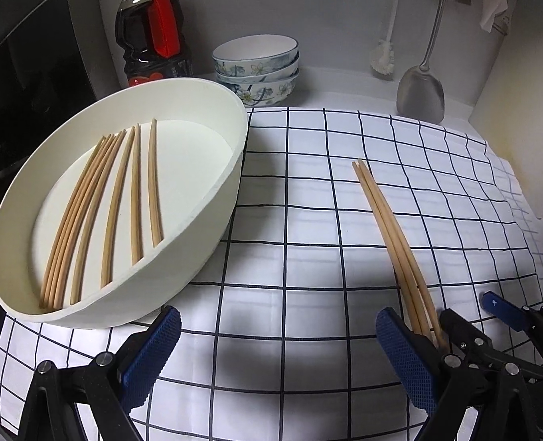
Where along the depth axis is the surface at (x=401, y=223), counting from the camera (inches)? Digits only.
9
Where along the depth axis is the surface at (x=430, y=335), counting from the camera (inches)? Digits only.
6
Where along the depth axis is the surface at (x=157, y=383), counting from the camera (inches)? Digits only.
5
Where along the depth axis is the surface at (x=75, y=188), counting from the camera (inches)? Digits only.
8
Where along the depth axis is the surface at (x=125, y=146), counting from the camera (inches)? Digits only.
10
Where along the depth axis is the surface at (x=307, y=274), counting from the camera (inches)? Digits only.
7
